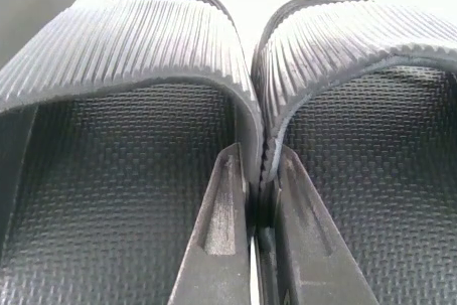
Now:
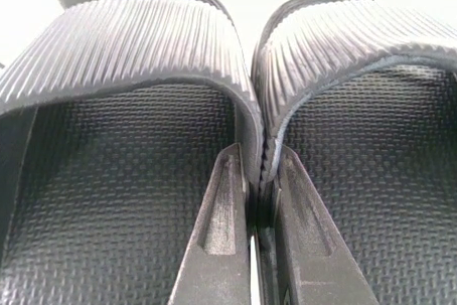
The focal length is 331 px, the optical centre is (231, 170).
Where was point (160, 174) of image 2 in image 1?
moved
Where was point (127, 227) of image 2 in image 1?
moved
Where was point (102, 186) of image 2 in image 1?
moved
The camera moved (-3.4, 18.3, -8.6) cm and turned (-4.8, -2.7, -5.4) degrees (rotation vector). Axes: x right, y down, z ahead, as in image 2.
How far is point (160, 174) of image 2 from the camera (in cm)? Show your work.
Same point in image 1: it moved, so can't triangulate
Depth by eye ≈ 13.1 cm
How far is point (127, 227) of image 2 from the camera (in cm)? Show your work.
Same point in image 1: it moved, so can't triangulate
Depth by eye ≈ 12.2 cm
